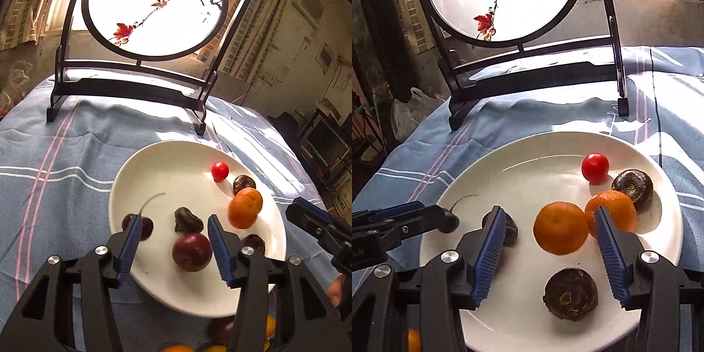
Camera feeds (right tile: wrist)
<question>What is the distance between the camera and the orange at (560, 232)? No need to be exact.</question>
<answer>About 6 inches</answer>
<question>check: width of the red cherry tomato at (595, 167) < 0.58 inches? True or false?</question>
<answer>False</answer>
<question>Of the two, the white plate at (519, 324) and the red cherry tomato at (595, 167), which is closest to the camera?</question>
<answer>The white plate</answer>
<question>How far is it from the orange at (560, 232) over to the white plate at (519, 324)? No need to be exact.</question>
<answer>About 4 inches</answer>
